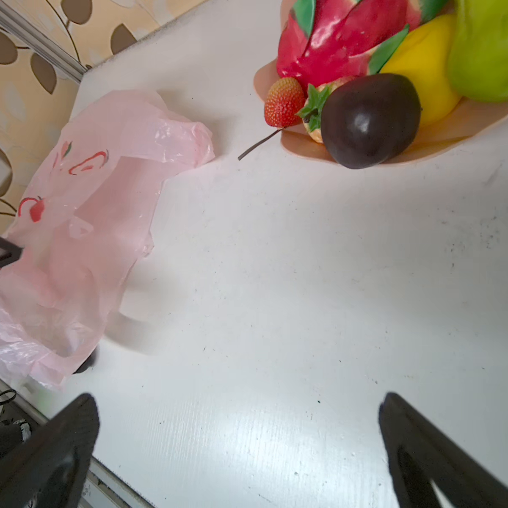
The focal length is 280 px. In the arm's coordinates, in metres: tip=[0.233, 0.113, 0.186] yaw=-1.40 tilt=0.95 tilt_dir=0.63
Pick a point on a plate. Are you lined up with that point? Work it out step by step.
Plate: at (447, 136)
Where the gripper would land if lowered straight down: (347, 378)
Error right in the picture ≈ 0.099 m
Error up in the picture ≈ 0.155 m
Picture right, in the arm's axes = (cos(yaw), sin(yaw)) = (cos(-1.40), sin(-1.40)) = (0.170, -0.985)
Picture up, in the arm's axes = (-sin(yaw), cos(yaw)) = (0.985, 0.170)
Move = error right × picture right + error up × picture up = 0.099 × (0.170, -0.985) + 0.155 × (0.985, 0.170) = (0.170, -0.071) m
New position = tip + move = (0.233, 0.113) + (0.170, -0.071) = (0.403, 0.042) m
Length of the move = √(0.170² + (-0.071)²) = 0.184 m
Lined up (within 0.02 m)? 0.184 ≥ 0.02, so no
